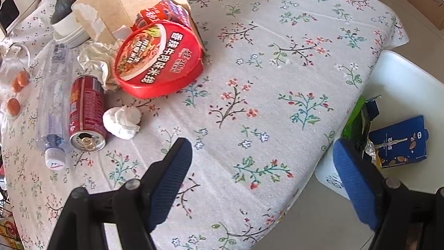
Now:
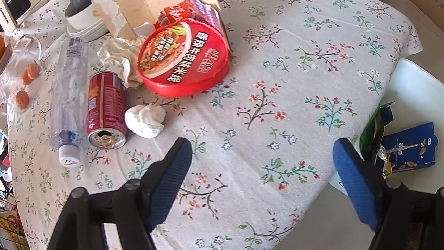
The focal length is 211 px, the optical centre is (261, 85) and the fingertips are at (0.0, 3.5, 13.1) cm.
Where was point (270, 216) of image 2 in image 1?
[242, 216]
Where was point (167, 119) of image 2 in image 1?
[143, 120]
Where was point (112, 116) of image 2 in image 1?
[91, 119]
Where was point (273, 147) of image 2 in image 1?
[245, 145]
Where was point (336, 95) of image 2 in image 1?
[311, 90]
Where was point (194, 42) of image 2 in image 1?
[169, 43]
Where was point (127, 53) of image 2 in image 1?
[105, 57]
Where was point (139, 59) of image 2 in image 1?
[116, 62]
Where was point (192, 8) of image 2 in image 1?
[167, 9]
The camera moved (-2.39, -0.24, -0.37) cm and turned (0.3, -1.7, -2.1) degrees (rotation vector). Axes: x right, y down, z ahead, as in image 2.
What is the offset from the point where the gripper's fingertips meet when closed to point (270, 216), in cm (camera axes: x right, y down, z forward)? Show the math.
Same point in image 1: (242, 216)
Lens distortion: too large to triangulate
Estimated depth ≈ 16.3 cm
Right of the camera ≈ 0.8 cm
Down from the camera ≈ 11.8 cm
Offset = (right, down, depth) − fingertips = (0.8, 11.8, 16.3) − (0.0, 3.5, 13.1) = (0.8, 8.3, 3.2) cm
Between the fingers? no
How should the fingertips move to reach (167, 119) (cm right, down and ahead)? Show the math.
Same point in image 1: (143, 120)
Lens distortion: too large to triangulate
Estimated depth ≈ 22.2 cm
Right of the camera ≈ -10.8 cm
Down from the camera ≈ 3.8 cm
Offset = (right, down, depth) − fingertips = (-10.8, 3.8, 22.2) − (0.0, 3.5, 13.1) = (-10.8, 0.3, 9.1) cm
Between the fingers? no
